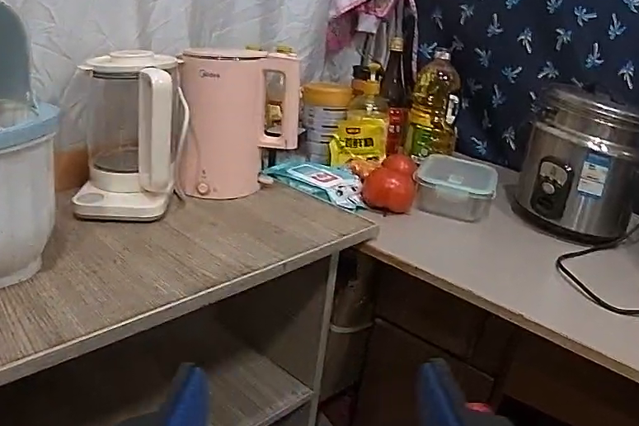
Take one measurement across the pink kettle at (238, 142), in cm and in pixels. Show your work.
Physical size: about 23.5 cm
Opposite edges: (238, 197), (240, 50)
Size in pixels = sqrt((240 - 238)^2 + (197 - 50)^2) = 147 px
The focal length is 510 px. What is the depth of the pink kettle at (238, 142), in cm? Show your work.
Distance from the camera = focal length * physical size / size in pixels = 510 * 23.5 / 147 = 81.5 cm
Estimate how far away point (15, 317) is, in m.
0.461
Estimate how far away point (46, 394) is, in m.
0.789
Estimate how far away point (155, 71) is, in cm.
63.9
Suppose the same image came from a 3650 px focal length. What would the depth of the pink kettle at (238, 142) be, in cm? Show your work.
Distance from the camera = focal length * physical size / size in pixels = 3650 * 23.5 / 147 = 583.5 cm
